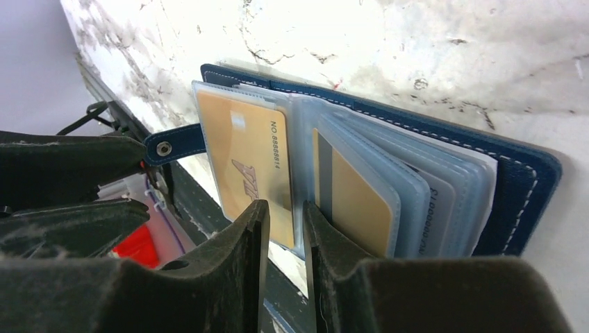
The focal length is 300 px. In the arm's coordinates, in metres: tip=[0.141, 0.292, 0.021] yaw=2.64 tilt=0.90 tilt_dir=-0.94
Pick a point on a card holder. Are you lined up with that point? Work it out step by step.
Card holder: pixel (528, 168)
Where the gripper would land if lowered straight down: (288, 204)
Offset right in the picture ≈ 0.084 m
Offset up in the picture ≈ 0.055 m
Picture right, in the arm's axes = (cos(yaw), sin(yaw)) = (cos(2.64), sin(2.64)) = (-0.877, 0.481)
Picture up, in the arm's axes = (-sin(yaw), cos(yaw)) = (-0.481, -0.877)
Move = offset right × picture right + offset up × picture up = 0.084 × (-0.877, 0.481) + 0.055 × (-0.481, -0.877) = (-0.100, -0.008) m
Target = tip + move = (0.141, 0.292) + (-0.100, -0.008) = (0.041, 0.284) m
Distance to move = √((-0.100)² + (-0.008)²) = 0.100 m
Lined up (within 0.02 m)? 0.100 ≥ 0.02, so no
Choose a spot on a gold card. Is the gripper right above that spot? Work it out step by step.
Gold card: pixel (244, 127)
Where the gripper would land if lowered straight down: (288, 204)
Offset right in the picture ≈ -0.024 m
Offset up in the picture ≈ 0.035 m
Picture right, in the arm's axes = (cos(yaw), sin(yaw)) = (cos(2.64), sin(2.64)) = (-0.877, 0.481)
Picture up, in the arm's axes = (-sin(yaw), cos(yaw)) = (-0.481, -0.877)
Move = offset right × picture right + offset up × picture up = -0.024 × (-0.877, 0.481) + 0.035 × (-0.481, -0.877) = (0.004, -0.042) m
Target = tip + move = (0.141, 0.292) + (0.004, -0.042) = (0.145, 0.250) m
Distance to move = √(0.004² + (-0.042)²) = 0.042 m
Lined up (within 0.02 m)? 0.042 ≥ 0.02, so no
